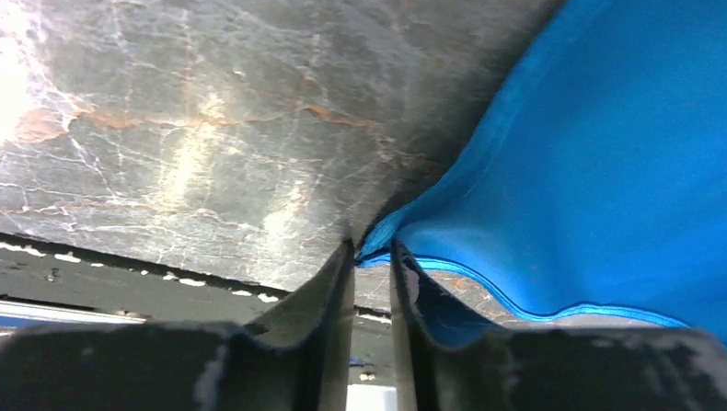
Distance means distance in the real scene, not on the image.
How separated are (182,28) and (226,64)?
0.034ft

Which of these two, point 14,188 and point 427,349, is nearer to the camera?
point 427,349

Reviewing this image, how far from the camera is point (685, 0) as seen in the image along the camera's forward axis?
80mm

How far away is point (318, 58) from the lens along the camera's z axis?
8.4 cm

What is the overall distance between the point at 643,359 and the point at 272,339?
52 mm

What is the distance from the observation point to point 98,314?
174mm

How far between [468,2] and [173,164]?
81 mm

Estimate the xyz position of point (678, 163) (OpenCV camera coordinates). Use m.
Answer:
(0.101, -0.014, 0.124)

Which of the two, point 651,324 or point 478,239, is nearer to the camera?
point 478,239

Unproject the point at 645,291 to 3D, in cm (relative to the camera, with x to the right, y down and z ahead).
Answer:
(15.2, 4.7, 20.8)

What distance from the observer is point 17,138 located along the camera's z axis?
0.307ft

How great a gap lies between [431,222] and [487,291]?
0.08 metres

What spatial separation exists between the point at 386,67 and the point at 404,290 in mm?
55

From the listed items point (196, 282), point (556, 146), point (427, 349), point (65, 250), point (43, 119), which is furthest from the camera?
point (196, 282)

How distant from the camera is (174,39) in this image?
78 millimetres

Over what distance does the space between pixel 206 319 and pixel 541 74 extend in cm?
17.4

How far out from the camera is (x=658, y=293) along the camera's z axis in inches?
8.36

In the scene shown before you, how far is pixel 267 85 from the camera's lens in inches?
3.47

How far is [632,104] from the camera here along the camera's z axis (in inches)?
4.00

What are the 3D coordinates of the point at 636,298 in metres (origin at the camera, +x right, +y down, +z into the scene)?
(0.151, 0.052, 0.215)

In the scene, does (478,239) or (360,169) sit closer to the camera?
(360,169)

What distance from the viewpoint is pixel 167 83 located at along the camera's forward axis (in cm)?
8.5

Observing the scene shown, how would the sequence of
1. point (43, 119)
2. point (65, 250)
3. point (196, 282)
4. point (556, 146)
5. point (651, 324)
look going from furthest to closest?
point (651, 324) > point (196, 282) > point (65, 250) > point (556, 146) > point (43, 119)
